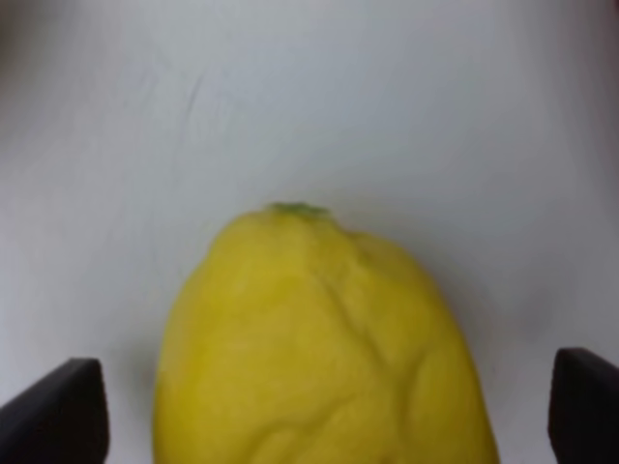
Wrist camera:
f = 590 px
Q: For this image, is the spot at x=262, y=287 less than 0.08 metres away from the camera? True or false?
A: false
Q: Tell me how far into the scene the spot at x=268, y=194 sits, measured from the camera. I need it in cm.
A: The spot at x=268, y=194 sits about 14.2 centimetres away.
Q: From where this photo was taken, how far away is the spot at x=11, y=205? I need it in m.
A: The camera is 0.132 metres from the spot at x=11, y=205.
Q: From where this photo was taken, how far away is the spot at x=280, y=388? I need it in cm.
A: About 9.8 centimetres.
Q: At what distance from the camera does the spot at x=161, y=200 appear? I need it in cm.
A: 13.8 centimetres from the camera.
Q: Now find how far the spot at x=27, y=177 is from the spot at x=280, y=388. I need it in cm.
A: Close to 7.6 centimetres.
